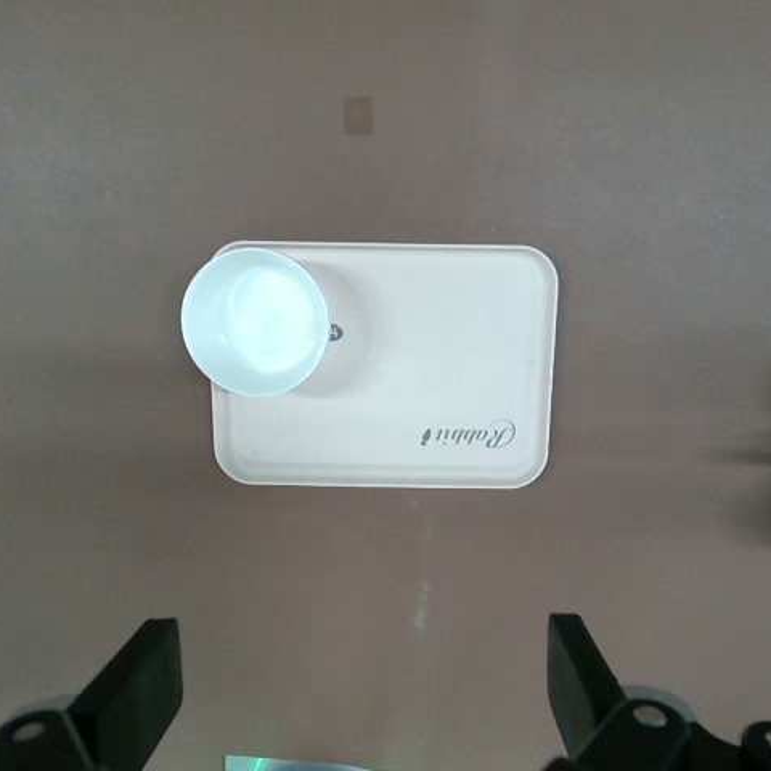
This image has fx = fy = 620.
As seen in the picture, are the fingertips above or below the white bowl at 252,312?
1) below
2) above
1) below
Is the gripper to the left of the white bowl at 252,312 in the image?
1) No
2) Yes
1) No
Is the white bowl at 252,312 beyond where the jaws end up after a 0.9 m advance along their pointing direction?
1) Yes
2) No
2) No
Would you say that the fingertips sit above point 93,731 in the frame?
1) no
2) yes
2) yes
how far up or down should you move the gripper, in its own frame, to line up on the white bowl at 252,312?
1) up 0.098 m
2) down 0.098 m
1) up 0.098 m
